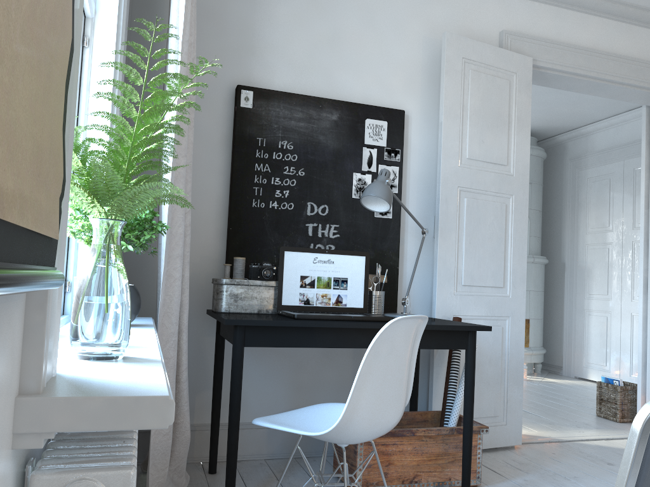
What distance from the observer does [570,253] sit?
21.1 ft

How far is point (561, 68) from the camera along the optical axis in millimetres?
3547

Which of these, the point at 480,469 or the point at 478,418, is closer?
the point at 480,469

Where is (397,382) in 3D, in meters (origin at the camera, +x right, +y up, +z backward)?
(0.23, -0.41, -1.79)

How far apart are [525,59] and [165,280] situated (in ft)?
8.54

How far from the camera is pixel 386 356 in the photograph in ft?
5.65

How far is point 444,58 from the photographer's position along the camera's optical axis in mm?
3129

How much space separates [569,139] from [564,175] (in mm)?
414

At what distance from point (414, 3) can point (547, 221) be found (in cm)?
439

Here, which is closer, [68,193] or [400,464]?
[68,193]

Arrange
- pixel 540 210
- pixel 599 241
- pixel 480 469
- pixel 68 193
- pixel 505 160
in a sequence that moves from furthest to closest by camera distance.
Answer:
pixel 540 210 → pixel 599 241 → pixel 505 160 → pixel 480 469 → pixel 68 193

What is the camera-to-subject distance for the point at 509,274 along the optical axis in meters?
3.30

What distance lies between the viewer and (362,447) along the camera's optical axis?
244cm

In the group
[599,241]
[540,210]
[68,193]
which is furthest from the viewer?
[540,210]

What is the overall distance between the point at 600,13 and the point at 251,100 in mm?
2439

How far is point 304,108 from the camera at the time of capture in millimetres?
2988

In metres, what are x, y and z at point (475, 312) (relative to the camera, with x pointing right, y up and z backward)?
(0.85, -0.33, -3.17)

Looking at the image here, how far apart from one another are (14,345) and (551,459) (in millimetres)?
3122

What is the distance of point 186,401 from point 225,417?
2.49ft

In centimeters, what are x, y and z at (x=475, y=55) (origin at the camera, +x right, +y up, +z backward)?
(86, 114, -322)

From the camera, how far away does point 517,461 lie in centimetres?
305

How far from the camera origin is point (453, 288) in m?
3.11

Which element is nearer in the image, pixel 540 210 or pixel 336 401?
pixel 336 401
